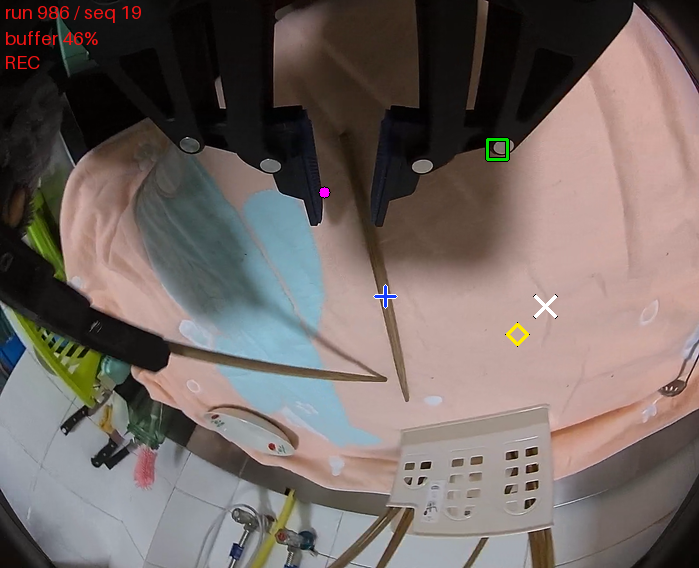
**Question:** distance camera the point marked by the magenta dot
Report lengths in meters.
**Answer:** Maybe 0.139 m.

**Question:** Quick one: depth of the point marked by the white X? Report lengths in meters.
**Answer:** About 0.143 m from the camera.

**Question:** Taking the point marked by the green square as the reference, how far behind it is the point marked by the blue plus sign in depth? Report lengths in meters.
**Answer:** 0.108 m farther.

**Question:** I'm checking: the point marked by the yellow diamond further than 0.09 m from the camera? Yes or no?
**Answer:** yes

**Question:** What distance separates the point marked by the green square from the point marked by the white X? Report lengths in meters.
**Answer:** Roughly 0.130 m.

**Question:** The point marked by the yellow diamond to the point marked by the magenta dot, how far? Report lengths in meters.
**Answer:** They're about 0.163 m apart.

